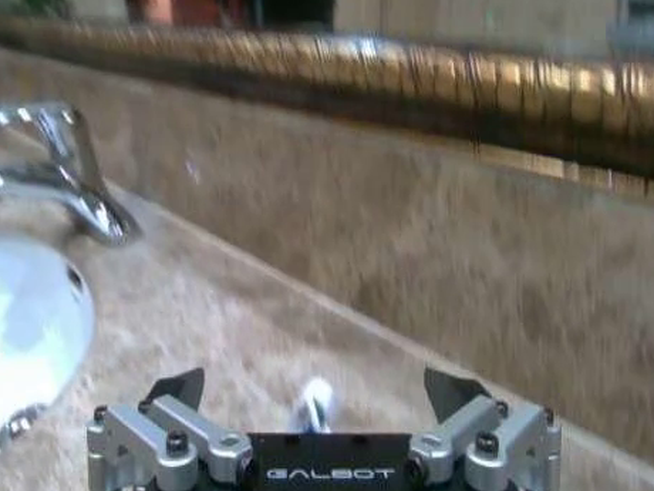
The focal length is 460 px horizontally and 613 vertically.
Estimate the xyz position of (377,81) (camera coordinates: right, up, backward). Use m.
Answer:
(0.034, 0.086, -0.325)

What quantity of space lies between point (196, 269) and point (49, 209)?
281mm

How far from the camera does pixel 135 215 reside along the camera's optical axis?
1.900 ft

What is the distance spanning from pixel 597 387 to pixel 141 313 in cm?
36.3

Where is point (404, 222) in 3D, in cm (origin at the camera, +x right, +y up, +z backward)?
(5.8, 1.3, -35.5)

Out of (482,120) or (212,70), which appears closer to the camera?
(482,120)

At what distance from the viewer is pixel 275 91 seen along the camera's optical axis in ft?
1.321

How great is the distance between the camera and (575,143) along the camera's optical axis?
269mm

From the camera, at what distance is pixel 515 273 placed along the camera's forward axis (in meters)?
0.313

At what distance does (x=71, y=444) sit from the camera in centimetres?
31.1

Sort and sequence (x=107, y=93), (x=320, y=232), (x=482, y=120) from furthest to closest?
(x=107, y=93), (x=320, y=232), (x=482, y=120)

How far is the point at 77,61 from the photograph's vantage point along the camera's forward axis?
63.6 centimetres

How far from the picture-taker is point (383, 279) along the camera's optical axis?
0.382 metres

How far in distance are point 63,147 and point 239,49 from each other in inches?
10.07

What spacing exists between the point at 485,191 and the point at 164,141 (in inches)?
15.04

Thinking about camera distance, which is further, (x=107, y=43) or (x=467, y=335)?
(x=107, y=43)

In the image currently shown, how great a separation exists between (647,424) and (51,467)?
0.373 metres

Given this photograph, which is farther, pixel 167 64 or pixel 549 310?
pixel 167 64

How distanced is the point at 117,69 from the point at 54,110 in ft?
0.312

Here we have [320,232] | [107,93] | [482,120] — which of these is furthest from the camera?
[107,93]

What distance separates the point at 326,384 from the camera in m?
0.352

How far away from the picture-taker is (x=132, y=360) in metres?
0.376

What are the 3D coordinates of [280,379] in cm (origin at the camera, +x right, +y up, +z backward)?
(-3.7, -7.7, -35.8)
